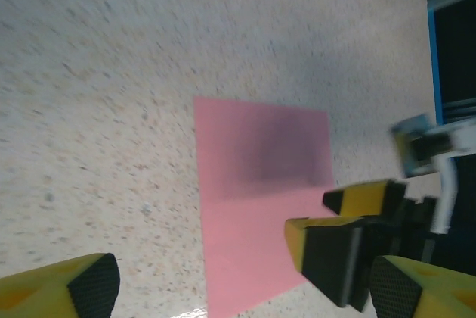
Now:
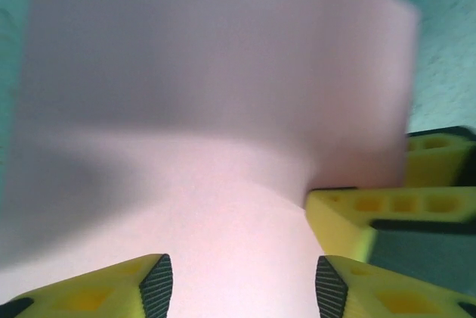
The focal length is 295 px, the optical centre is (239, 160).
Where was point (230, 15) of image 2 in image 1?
[230, 162]
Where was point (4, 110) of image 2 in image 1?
[165, 208]
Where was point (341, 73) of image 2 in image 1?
[284, 174]
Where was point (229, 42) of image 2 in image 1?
[231, 172]
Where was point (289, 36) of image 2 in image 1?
[255, 164]
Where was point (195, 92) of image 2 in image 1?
[222, 193]
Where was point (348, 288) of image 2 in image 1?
on the gripper
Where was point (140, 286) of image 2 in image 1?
on the gripper
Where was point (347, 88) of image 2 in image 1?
[289, 180]
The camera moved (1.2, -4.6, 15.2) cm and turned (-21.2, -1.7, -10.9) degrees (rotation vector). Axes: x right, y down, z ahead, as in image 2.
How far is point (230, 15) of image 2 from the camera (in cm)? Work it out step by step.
Match in image 1: (230, 162)
Lens distortion: small
Corrected for the turn = (230, 162) rotated by (21.2, 1.7, 10.9) degrees = (249, 48)
Parallax in y = 48 - 15 = 33 px
Pixels from centre = 48 - 160 = -112 px
Depth = (focal length · move down - pixels from centre · move ahead) / parallax = (295 · (-4.6) - (-112) · 15.2) / 33 = (-1357 - (-1702.4)) / 33 = 345.4 / 33 = 10.5 cm
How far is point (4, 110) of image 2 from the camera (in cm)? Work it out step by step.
Match in image 1: (165, 208)
Lens distortion: small
Corrected for the turn = (165, 208) rotated by (21.2, 1.7, 10.9) degrees = (176, 84)
Parallax in x = 176 - 4 = 172 px
Pixels from centre = 176 - 239 = -63 px
Depth = (focal length · move right - pixels from centre · move ahead) / parallax = (295 · 1.2 - (-63) · 15.2) / 172 = (354 - (-957.6)) / 172 = 1311.6 / 172 = 7.6 cm
